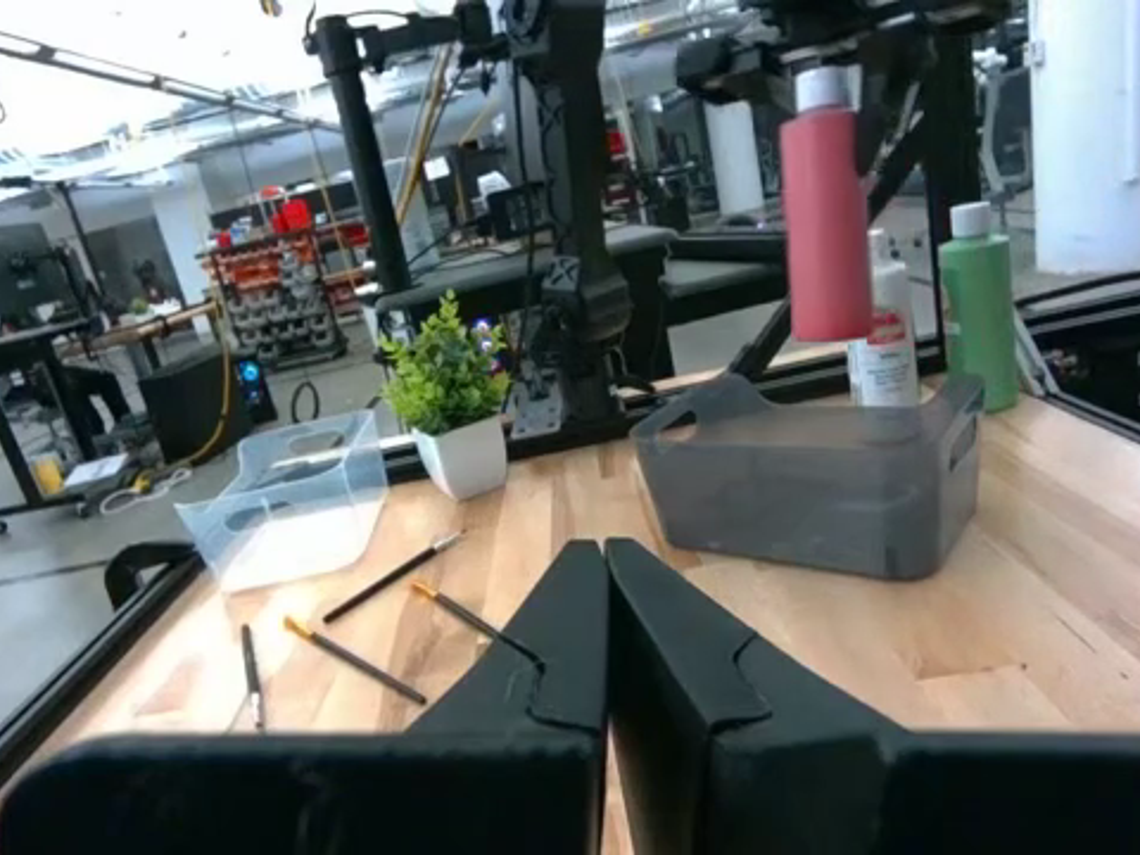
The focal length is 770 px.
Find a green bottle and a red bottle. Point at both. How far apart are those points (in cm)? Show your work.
Green bottle: pixel (977, 252), depth ≈ 58.3 cm
Red bottle: pixel (827, 288), depth ≈ 46.9 cm
Difference in the image plane ≈ 16.7 cm
Depth difference = 58.3 − 46.9 = 11.4 cm
Distance = √(difference in the image plane² + depth difference²) = √(16.7² + 11.4²) = 20.2 cm
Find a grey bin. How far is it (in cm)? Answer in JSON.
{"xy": [834, 488], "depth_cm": 43.8}
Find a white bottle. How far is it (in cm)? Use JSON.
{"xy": [896, 376], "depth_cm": 58.4}
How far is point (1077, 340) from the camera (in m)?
0.71
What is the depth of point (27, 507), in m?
3.63
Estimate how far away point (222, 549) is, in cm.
63.3
